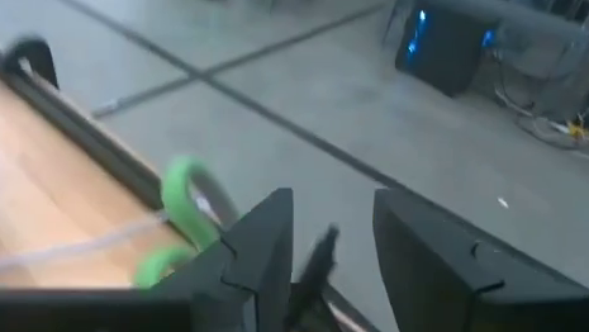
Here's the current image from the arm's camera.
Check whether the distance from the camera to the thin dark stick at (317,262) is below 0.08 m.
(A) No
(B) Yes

(A) No

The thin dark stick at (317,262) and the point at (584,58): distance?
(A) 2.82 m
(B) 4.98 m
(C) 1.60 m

(A) 2.82 m

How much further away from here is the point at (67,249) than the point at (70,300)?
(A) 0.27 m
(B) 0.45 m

(A) 0.27 m

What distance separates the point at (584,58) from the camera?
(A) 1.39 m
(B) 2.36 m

(B) 2.36 m

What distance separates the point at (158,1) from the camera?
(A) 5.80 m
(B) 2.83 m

(B) 2.83 m

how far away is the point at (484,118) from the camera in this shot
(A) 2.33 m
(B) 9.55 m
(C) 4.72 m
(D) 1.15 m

(A) 2.33 m

